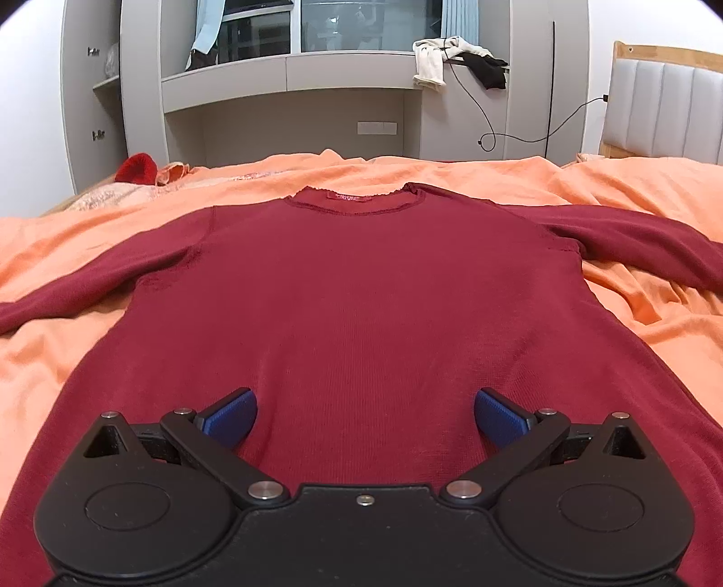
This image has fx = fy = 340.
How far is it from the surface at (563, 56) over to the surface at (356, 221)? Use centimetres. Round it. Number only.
194
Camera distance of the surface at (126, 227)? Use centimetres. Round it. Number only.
36
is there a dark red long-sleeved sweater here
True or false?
true
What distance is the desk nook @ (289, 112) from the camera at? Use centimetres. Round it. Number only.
183
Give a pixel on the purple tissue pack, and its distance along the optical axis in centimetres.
not visible
